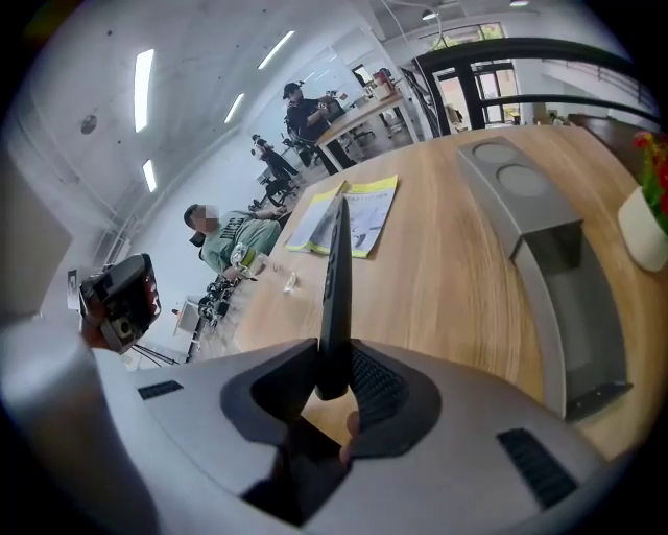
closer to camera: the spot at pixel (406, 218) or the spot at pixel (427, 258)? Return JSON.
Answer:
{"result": "spot at pixel (427, 258)"}
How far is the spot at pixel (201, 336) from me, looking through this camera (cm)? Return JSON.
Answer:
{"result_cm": 313}
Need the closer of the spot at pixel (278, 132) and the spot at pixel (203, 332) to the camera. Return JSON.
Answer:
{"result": "spot at pixel (203, 332)"}
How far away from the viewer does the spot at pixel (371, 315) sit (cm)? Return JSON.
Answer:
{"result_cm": 26}
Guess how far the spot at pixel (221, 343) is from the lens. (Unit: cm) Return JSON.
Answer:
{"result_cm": 232}
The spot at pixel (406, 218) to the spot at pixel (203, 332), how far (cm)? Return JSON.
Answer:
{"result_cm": 495}
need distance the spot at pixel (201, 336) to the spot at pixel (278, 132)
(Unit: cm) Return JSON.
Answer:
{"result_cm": 638}
